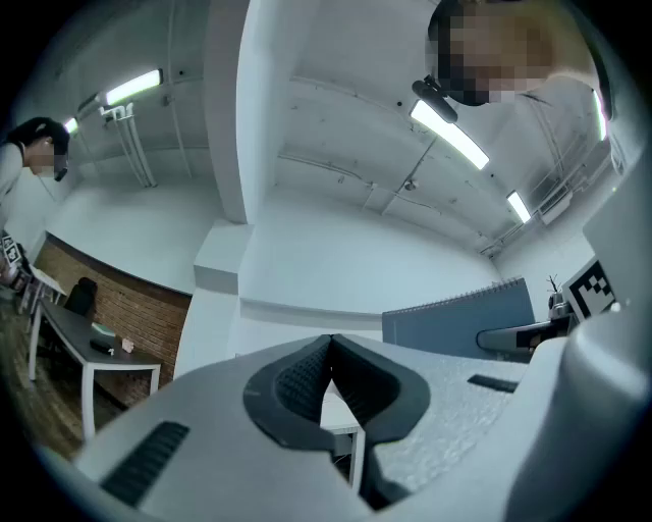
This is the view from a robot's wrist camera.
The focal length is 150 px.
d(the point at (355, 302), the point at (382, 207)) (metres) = 1.62
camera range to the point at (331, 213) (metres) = 2.05
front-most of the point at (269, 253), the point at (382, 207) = point at (269, 253)
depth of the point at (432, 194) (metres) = 2.19
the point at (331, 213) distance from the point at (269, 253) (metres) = 1.02
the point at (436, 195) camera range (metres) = 2.18
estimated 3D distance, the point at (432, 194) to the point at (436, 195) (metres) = 0.08
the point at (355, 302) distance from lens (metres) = 1.48
